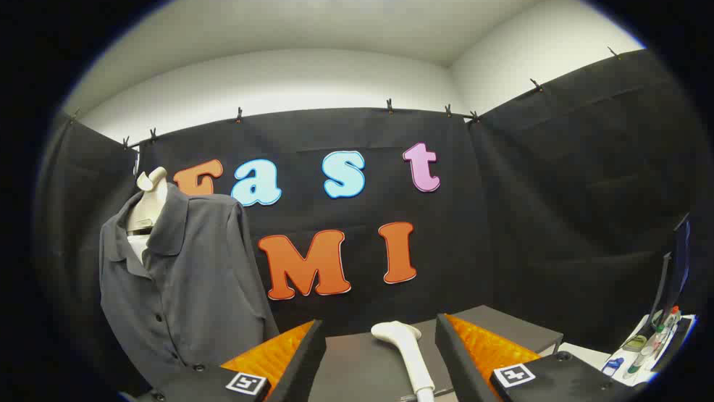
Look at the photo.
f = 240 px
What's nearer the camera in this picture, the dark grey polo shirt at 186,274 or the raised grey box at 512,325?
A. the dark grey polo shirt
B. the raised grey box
A
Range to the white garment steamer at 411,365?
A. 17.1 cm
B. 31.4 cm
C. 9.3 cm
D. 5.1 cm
B
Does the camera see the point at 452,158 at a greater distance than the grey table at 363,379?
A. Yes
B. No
A
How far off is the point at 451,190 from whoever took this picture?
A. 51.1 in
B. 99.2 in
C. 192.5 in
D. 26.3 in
A
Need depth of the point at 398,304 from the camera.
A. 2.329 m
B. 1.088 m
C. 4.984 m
B
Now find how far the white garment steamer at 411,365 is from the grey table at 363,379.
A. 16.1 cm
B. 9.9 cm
B
